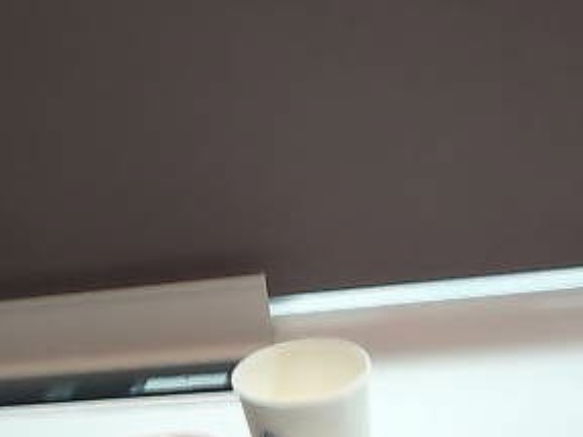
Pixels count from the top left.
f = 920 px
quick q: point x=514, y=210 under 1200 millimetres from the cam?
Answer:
Yes.
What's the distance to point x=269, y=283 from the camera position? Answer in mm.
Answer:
It's 768 millimetres away.
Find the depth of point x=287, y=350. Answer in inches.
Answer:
Point x=287, y=350 sits about 19.9 inches away.
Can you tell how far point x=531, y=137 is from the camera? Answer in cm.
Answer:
I'd say 70.2 centimetres.
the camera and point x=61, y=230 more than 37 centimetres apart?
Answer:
Yes.
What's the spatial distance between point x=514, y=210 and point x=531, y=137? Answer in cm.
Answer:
About 5.7 centimetres.
